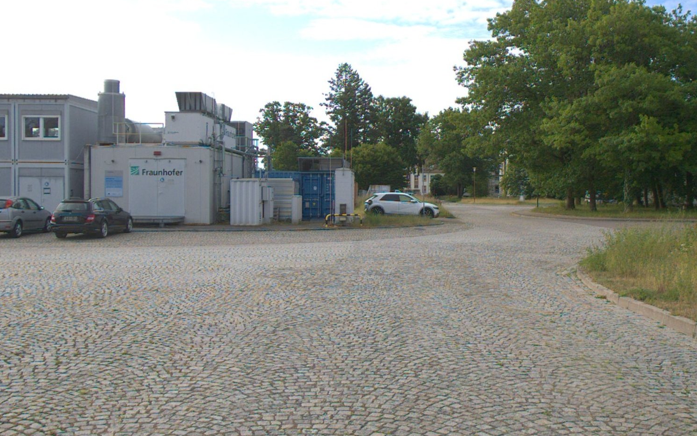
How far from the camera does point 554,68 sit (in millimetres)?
53121

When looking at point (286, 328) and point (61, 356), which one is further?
point (286, 328)

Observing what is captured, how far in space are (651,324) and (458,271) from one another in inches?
264

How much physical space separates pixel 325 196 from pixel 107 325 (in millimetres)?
32594

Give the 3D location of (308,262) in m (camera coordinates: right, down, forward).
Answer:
(-0.92, 0.97, 17.60)

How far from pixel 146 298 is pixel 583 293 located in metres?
7.39

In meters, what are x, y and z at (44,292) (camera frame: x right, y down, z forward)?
(-4.61, 1.08, 11.81)

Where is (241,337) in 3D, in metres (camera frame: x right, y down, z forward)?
(-1.20, 1.27, 8.58)

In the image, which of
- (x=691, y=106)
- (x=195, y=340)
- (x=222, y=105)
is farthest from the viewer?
(x=691, y=106)

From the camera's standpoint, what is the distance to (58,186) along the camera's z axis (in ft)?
118

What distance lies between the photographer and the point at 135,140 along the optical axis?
38420 mm

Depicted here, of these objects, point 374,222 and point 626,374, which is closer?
point 626,374

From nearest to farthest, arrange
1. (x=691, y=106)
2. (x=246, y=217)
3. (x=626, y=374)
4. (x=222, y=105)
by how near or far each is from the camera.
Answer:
(x=626, y=374), (x=246, y=217), (x=222, y=105), (x=691, y=106)

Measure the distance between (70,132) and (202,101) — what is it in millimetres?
6208

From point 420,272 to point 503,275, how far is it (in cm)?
177

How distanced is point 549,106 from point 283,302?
4280 centimetres

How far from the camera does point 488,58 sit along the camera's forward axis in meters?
63.3

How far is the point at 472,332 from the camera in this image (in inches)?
342

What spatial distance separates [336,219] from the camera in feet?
122

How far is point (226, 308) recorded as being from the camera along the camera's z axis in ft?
34.5

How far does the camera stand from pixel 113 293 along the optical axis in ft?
38.6

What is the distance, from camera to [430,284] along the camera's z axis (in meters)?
13.9

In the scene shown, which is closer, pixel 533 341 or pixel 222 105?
pixel 533 341
